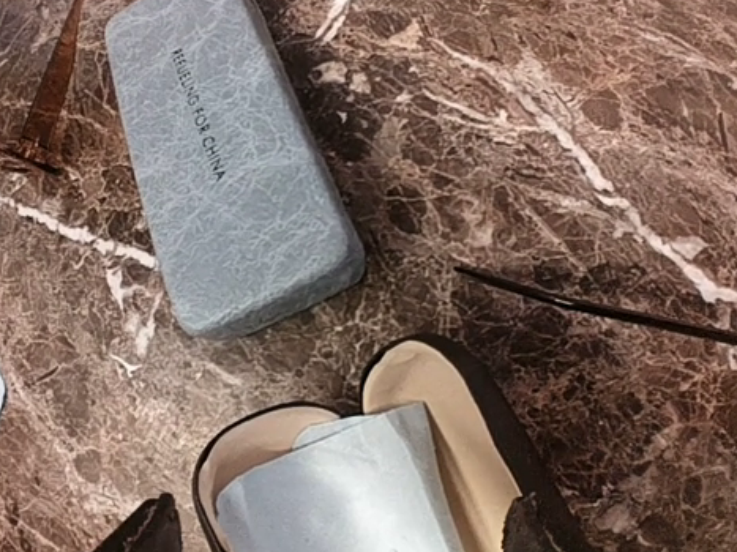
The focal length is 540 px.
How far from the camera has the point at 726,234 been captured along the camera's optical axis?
6.50 inches

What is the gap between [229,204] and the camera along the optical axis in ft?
0.57

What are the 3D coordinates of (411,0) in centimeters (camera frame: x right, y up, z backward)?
(2.0, 11.9, -21.3)

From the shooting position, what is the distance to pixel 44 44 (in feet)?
0.89

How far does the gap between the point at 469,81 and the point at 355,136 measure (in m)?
0.05

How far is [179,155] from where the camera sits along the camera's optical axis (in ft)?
0.60

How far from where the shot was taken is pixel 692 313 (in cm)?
16.4

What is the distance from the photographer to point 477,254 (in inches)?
7.34

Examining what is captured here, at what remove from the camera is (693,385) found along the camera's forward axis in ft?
0.52

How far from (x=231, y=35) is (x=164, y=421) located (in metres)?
0.15

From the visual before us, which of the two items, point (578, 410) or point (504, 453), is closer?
point (504, 453)

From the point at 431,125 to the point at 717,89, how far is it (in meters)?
0.12

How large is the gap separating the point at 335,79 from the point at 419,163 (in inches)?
2.10

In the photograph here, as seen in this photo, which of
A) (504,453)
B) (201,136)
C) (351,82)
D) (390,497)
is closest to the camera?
(504,453)

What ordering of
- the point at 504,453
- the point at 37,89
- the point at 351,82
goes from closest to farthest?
1. the point at 504,453
2. the point at 351,82
3. the point at 37,89

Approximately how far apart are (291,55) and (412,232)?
0.323 ft

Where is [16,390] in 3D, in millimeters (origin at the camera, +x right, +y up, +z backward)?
(-174, -59, -225)

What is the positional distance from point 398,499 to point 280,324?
0.254ft

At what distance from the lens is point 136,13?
0.21m

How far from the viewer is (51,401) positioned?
0.22m

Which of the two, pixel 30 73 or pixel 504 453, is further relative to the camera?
pixel 30 73

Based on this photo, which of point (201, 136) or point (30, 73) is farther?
point (30, 73)

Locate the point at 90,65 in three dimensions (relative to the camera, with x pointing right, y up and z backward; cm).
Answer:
(-15.2, 11.6, -25.5)
